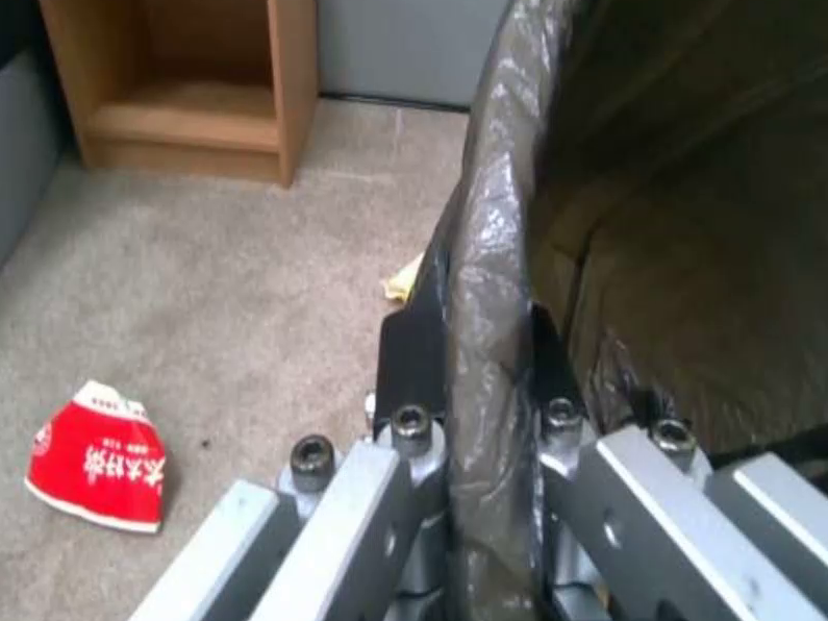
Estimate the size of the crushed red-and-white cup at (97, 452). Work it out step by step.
Physical span ≈ 14.9 cm
Opposite edges: (38, 432), (164, 476)
Apparent span = sqrt((164 - 38)^2 + (476 - 432)^2) = 133 px
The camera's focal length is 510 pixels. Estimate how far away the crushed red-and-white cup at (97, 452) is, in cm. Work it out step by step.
Distance = focal length * physical span / apparent span = 510 * 14.9 / 133 = 57.1 cm
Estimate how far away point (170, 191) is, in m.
0.949
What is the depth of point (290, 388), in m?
0.682
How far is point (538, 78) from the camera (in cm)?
11.8
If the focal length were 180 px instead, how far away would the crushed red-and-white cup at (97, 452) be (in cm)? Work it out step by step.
Distance = focal length * physical span / apparent span = 180 * 14.9 / 133 = 20.2 cm
